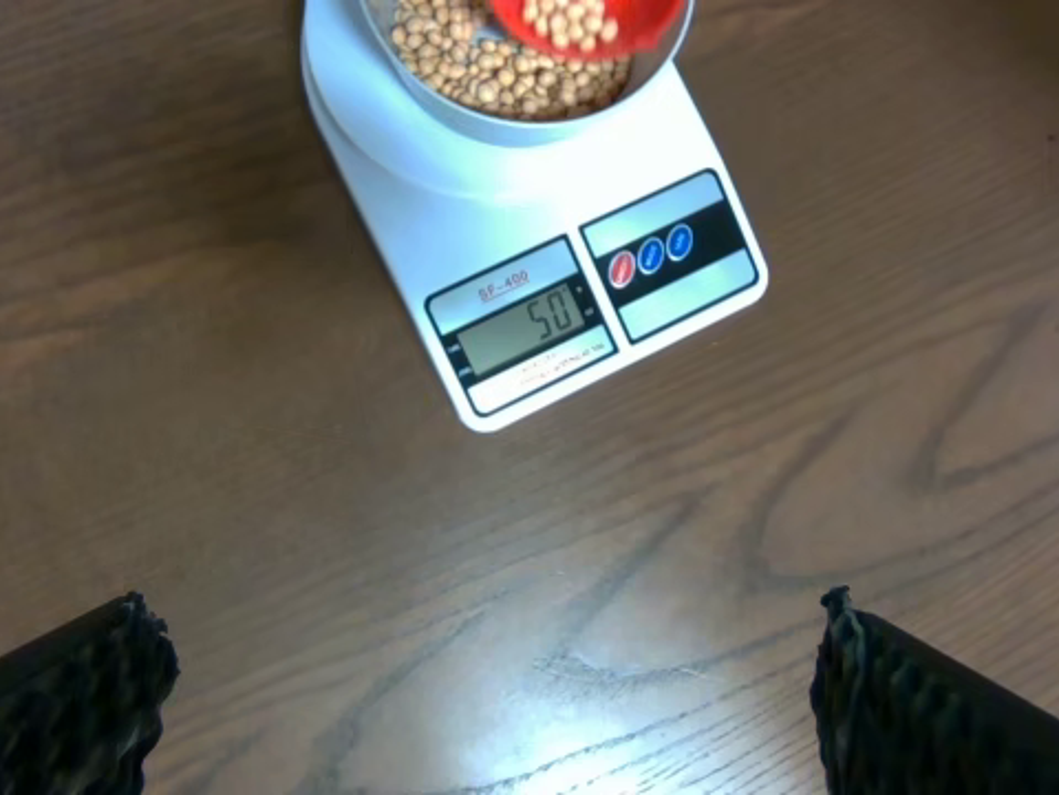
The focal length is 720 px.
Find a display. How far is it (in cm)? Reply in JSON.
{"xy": [535, 321], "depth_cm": 30.4}
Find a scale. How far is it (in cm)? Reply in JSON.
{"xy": [570, 250], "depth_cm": 30.5}
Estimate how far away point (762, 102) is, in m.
0.34
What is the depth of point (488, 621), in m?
0.31
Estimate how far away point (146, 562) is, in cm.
29.6
